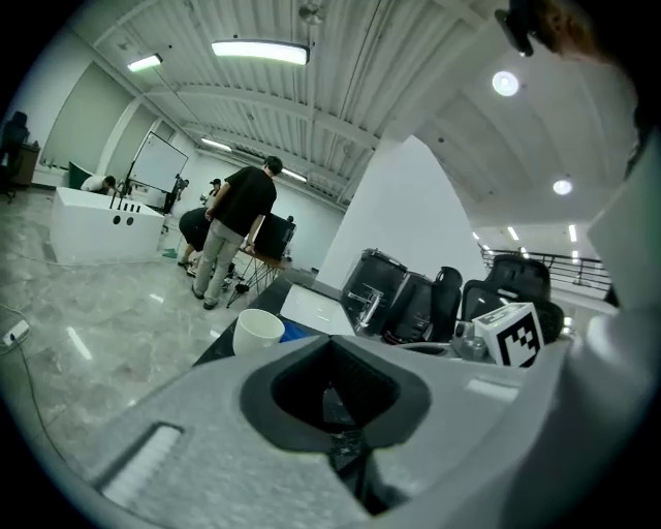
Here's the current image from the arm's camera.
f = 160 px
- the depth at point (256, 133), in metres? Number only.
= 2.973
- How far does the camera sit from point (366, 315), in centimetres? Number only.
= 70.3
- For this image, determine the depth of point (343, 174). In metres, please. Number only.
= 3.583
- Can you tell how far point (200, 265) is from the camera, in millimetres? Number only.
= 1438
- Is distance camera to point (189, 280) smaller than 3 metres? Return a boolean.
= true
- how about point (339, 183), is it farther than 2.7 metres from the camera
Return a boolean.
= true
